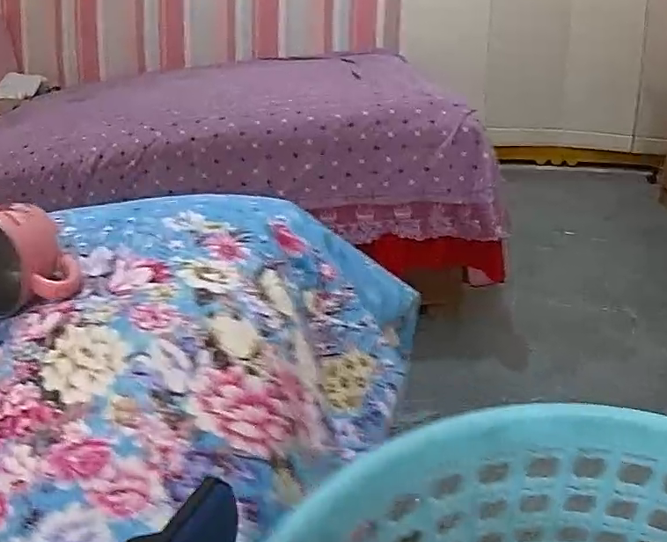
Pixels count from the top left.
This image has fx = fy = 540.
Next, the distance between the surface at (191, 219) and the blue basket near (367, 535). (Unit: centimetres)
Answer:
about 31.6cm
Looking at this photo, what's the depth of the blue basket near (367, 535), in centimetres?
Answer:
about 20.4cm
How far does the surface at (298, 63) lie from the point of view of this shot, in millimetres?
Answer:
about 2034mm
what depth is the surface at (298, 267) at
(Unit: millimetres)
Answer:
about 430mm
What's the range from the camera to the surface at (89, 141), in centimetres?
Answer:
about 105.6cm
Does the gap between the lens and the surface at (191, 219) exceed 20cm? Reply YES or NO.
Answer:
YES
